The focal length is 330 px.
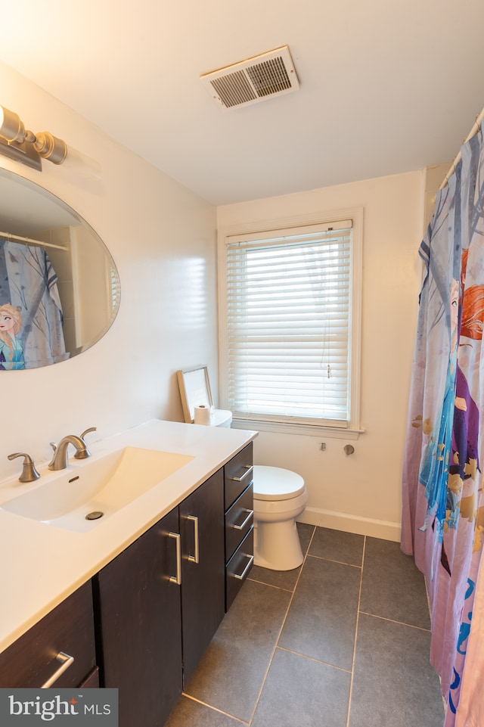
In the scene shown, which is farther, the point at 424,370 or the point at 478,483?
the point at 424,370

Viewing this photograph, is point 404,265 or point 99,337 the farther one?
point 404,265

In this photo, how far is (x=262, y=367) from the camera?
244cm

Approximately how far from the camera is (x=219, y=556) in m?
1.38

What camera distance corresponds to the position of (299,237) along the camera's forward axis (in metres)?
2.25

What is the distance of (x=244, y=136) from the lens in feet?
5.16

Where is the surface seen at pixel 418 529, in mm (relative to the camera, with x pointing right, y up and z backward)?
(972, -916, -1821)

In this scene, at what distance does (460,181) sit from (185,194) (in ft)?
4.92

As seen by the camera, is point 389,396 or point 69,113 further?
point 389,396

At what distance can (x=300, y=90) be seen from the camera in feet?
4.21

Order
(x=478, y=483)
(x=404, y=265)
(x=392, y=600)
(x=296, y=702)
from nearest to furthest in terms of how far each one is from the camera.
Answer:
(x=478, y=483) < (x=296, y=702) < (x=392, y=600) < (x=404, y=265)

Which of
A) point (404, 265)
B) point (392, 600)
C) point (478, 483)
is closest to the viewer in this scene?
point (478, 483)

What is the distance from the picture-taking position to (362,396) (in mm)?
2174

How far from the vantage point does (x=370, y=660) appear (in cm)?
139

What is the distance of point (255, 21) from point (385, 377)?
1.81m

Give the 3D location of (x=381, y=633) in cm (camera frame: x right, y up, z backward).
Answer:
(64, -123, -151)

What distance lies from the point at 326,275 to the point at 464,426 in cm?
142

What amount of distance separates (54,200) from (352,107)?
127 cm

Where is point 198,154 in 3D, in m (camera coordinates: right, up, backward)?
(-0.23, 1.09, -1.73)

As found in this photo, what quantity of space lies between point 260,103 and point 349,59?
0.35m

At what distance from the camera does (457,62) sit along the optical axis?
1168 mm

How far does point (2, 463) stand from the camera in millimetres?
1123

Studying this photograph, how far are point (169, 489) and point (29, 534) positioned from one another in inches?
15.3
